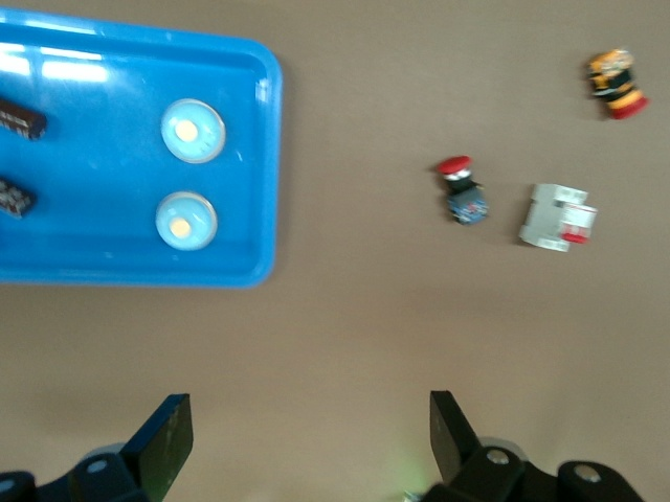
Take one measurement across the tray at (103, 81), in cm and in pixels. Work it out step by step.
Real size ≈ 26.4 cm
Opposite edges: (134, 284), (141, 26)
Apparent size = √((141 − 134)² + (284 − 26)²) = 258 px
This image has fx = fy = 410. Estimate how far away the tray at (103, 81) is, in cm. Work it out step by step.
Distance from the camera = focal length × real size / apparent size = 410 × 26.4 / 258 = 42.0 cm
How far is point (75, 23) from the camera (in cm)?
37.6
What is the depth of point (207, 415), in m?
0.540
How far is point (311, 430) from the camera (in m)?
0.571
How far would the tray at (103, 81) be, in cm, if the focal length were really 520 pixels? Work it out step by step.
Distance from the camera = focal length × real size / apparent size = 520 × 26.4 / 258 = 53.2 cm
